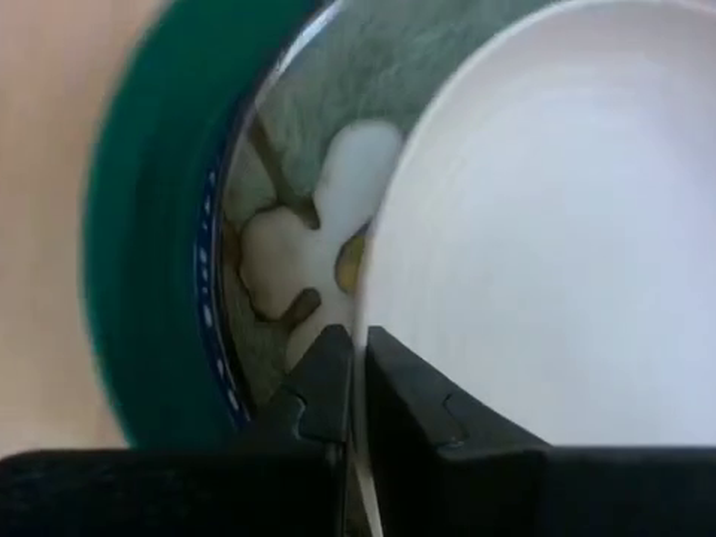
the spot at <640, 112>–the white plate near <597, 237> distance: 39 millimetres
real distance the blue-and-white speckled dish near <296, 164> to the spot at <363, 363>: 75 millimetres
camera-to-white plate near <597, 237> distance: 150 millimetres
the spot at <406, 325>/the spot at <348, 178> closer to camera: The spot at <406, 325>
more distant of the spot at <400, 409> / the spot at <640, 112>: The spot at <640, 112>
straight-line distance the spot at <348, 178> to the spot at <561, 233>: 65 millimetres
more remote of the spot at <363, 363> and the spot at <561, 233>: The spot at <561, 233>
the blue-and-white speckled dish near <296, 164> depth from viewpoint: 144 millimetres
